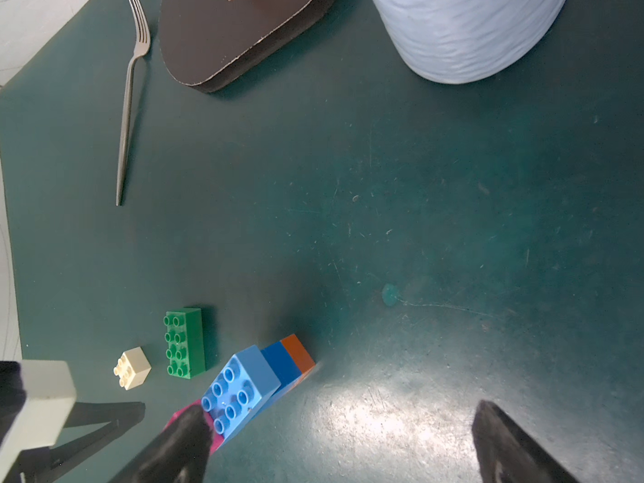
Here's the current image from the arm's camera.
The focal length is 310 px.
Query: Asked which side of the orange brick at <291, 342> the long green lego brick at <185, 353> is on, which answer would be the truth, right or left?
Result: Left.
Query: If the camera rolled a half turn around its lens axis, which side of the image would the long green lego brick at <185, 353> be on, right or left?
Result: Right.
